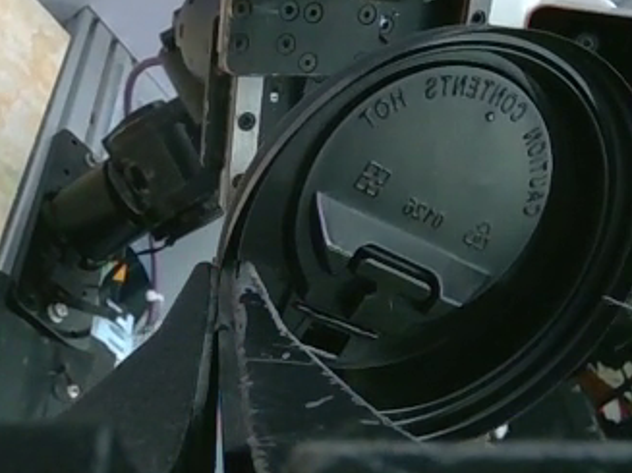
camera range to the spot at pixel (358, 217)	17.0 centimeters
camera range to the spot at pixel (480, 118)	16.6 centimeters
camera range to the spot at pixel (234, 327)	10.9 centimeters
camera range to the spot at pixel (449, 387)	18.8 centimeters
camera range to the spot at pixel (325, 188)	16.5 centimeters
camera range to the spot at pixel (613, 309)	18.2 centimeters
